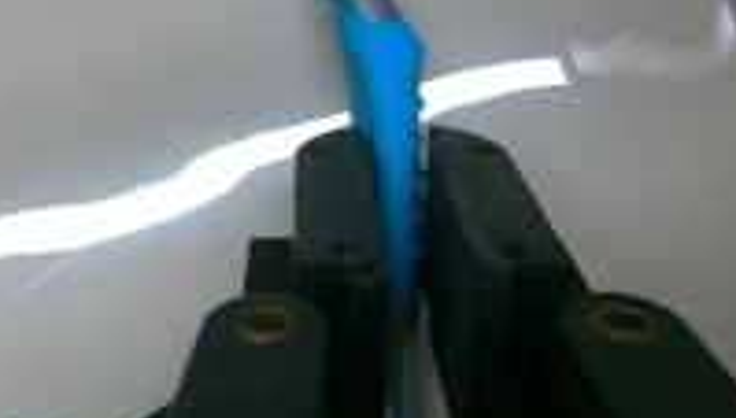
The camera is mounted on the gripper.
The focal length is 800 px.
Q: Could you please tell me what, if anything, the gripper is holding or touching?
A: The gripper is holding a blue, ridged handle between its jaws.
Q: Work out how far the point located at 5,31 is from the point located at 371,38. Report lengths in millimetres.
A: 65
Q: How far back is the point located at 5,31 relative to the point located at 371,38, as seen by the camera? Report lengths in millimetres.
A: 30
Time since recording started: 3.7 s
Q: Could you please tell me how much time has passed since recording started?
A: 3.7 s
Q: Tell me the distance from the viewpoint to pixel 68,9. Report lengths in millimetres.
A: 120
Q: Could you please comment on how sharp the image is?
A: Somewhat blurry and low-resolution
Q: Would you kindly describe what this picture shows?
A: Two black gripper jaws are around a bright blue handle with ridges along one edge, above a shiny grey surface with a bright streak of reflected light.
